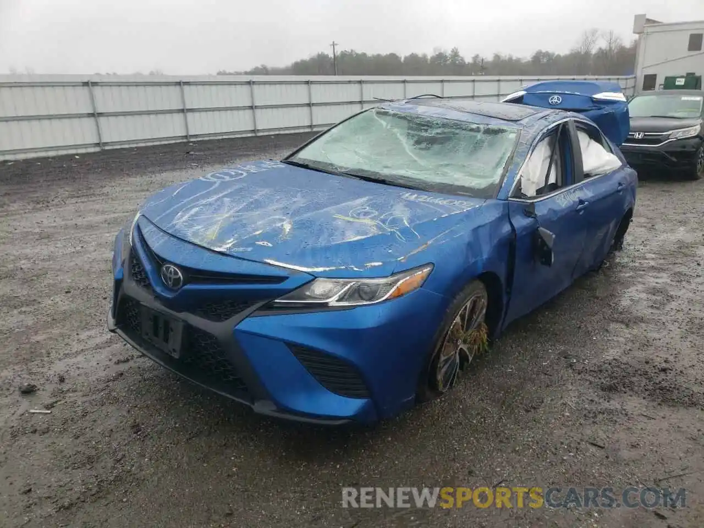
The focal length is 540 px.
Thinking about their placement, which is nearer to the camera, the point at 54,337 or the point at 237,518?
the point at 237,518

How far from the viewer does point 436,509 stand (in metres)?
2.28

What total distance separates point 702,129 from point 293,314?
433 inches

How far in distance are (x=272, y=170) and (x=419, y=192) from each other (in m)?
1.08

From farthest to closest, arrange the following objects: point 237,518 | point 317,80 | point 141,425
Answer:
point 317,80, point 141,425, point 237,518

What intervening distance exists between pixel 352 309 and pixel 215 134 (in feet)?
58.2

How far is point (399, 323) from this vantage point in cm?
236

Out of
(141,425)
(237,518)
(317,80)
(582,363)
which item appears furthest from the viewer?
(317,80)

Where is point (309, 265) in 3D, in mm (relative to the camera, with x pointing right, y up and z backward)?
(-183, -6, -2352)

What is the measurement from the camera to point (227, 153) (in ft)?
49.1

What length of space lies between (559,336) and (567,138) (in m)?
1.50

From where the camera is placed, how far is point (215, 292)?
2352 millimetres

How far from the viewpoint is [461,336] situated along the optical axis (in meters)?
2.90

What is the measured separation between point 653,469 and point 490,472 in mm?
777

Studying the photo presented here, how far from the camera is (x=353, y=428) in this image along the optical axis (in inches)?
97.9

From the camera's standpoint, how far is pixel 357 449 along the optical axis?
2.63m

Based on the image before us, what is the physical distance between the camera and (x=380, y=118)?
13.9ft

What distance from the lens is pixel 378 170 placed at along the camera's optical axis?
3574 millimetres

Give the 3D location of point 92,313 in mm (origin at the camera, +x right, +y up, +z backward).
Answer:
(-1960, -376, -4098)

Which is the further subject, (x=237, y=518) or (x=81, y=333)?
(x=81, y=333)

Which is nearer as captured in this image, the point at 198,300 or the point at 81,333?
the point at 198,300

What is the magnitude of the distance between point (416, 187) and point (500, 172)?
0.55m

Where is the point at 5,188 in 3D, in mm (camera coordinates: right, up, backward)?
(-6222, 1359, -9742)
